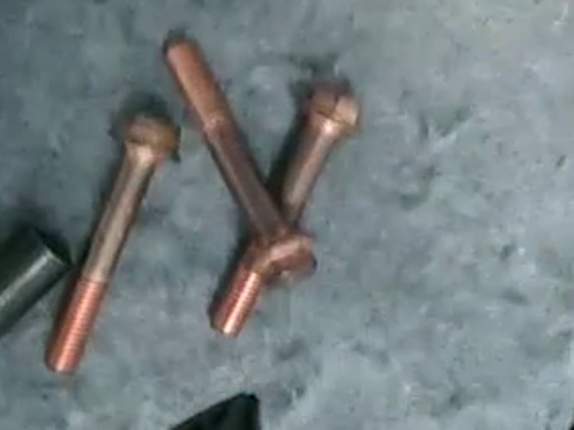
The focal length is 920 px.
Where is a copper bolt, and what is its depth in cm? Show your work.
Position in the image: (151, 139)
Edge pixels: (68, 371), (158, 118)
Span in pixels = sqrt((158 - 68)^2 + (371 - 118)^2) = 269 px
True span ≈ 7.3 cm
Depth = focal length * true span / span in pixels = 920 * 7.3 / 269 = 25.0 cm
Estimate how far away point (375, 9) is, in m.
0.26
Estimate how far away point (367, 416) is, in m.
0.26
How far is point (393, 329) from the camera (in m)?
0.26
